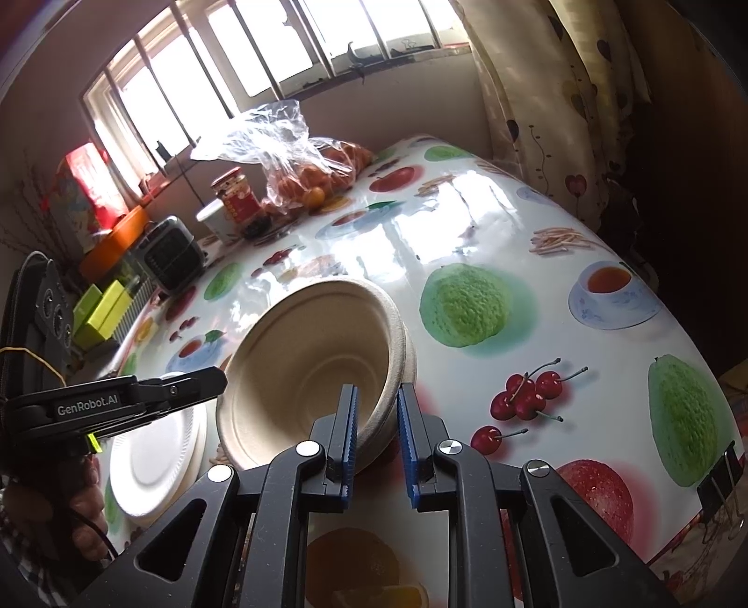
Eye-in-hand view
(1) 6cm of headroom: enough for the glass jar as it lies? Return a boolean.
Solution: False
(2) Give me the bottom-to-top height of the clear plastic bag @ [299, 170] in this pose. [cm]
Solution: About 20.8cm
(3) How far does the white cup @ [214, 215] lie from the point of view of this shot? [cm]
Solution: About 47.9cm
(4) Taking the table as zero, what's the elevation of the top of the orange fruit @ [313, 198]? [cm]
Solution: About 3.0cm
